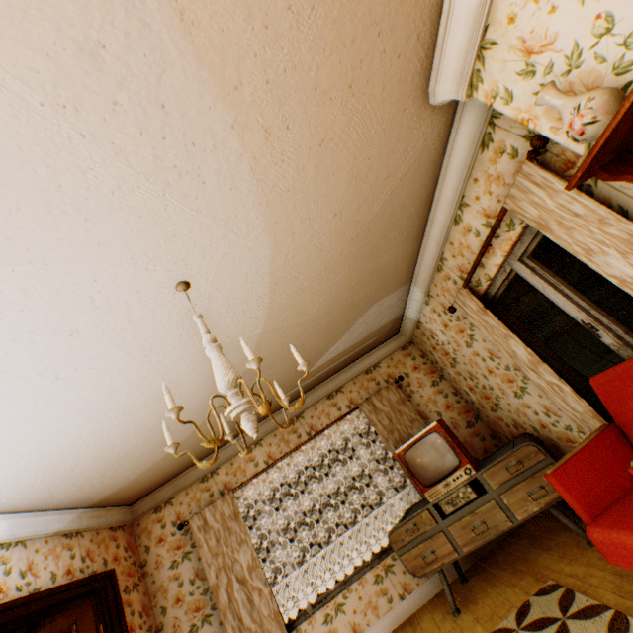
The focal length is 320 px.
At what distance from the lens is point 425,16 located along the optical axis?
177 centimetres

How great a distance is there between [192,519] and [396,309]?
14.6ft

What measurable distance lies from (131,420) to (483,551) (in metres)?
4.78

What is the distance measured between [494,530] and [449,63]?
4.18 metres

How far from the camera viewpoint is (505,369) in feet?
12.4

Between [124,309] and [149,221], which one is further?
[124,309]

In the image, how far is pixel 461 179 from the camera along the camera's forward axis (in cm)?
282

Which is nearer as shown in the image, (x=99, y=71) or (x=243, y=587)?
(x=99, y=71)

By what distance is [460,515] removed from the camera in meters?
3.51

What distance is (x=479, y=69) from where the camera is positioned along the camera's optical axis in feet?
6.21

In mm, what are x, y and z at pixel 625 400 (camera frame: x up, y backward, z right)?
(-605, -2293, 2239)

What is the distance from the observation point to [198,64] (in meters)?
1.38

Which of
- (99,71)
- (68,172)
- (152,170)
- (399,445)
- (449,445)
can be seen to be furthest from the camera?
(399,445)

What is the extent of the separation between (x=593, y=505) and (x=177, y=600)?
5194mm

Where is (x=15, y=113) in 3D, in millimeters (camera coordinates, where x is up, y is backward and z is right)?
(769, -1197, -1139)

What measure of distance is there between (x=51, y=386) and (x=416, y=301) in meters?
4.25

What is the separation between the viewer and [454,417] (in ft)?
16.9

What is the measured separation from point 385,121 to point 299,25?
2.84 ft

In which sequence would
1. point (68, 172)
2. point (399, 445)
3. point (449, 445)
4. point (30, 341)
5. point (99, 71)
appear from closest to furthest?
point (99, 71) → point (68, 172) → point (30, 341) → point (449, 445) → point (399, 445)

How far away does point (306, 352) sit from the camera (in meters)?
4.28

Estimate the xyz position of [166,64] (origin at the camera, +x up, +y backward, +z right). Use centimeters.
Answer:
(106, -133, -63)

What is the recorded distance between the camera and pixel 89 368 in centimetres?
237
